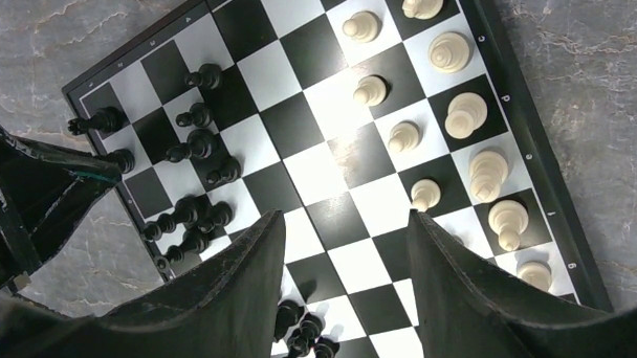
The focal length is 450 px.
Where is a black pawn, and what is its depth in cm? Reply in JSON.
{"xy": [203, 79], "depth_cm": 26.8}
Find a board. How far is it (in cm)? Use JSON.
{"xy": [259, 25], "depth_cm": 25.4}
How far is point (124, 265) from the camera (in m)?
0.373
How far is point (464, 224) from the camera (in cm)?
24.8
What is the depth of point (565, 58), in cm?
22.4
